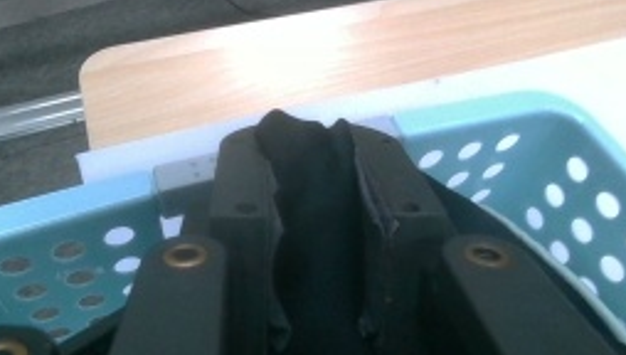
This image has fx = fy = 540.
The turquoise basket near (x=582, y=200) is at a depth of 192 mm.
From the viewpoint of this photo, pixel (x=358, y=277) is 92 mm away.
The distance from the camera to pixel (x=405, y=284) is 82 mm.
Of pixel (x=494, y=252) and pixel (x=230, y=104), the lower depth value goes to pixel (x=494, y=252).
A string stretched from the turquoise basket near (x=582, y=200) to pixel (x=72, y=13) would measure 1336 mm.
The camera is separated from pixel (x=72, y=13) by 1254 mm.
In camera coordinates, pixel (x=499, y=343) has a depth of 58 mm.
